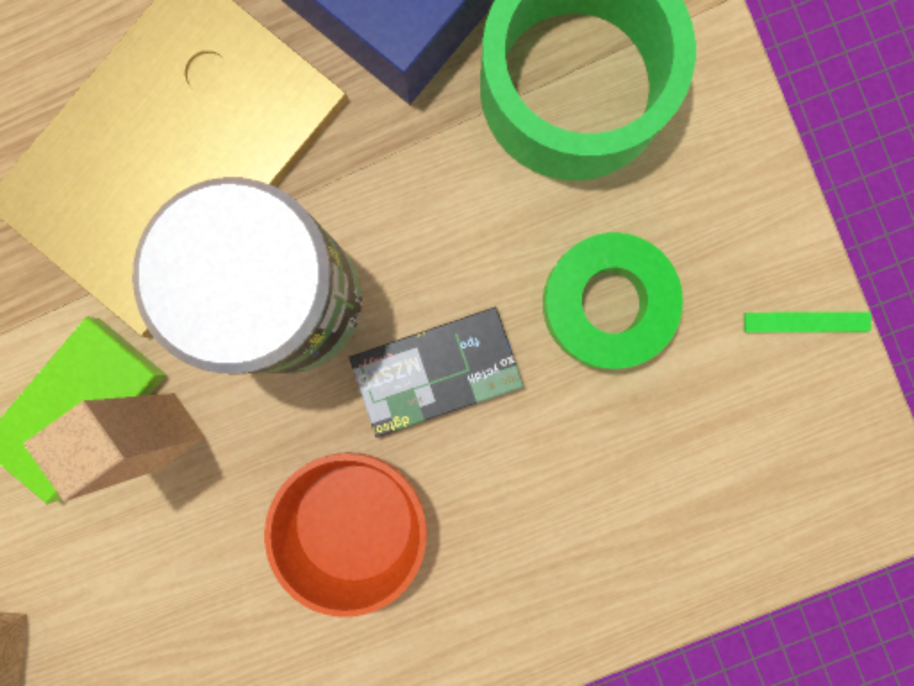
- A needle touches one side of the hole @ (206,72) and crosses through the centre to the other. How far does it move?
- 0.9 inches
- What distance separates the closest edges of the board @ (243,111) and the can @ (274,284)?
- 0.2 inches
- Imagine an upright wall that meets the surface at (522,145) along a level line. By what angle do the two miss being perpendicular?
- 90°
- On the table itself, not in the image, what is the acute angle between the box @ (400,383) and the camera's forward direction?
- 74°
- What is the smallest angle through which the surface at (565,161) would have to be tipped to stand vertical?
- 1°
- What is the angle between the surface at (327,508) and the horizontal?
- 0°
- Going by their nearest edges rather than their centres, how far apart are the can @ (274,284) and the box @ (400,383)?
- 0.2 inches
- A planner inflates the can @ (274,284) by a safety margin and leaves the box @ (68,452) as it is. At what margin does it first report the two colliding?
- 1.5 inches
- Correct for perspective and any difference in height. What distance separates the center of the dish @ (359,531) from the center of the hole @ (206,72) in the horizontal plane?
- 9.3 inches
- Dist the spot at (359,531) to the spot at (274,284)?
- 6.1 inches
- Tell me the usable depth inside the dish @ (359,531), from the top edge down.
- 1.2 inches
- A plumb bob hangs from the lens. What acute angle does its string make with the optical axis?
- 2°
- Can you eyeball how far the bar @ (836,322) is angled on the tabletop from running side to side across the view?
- 0°
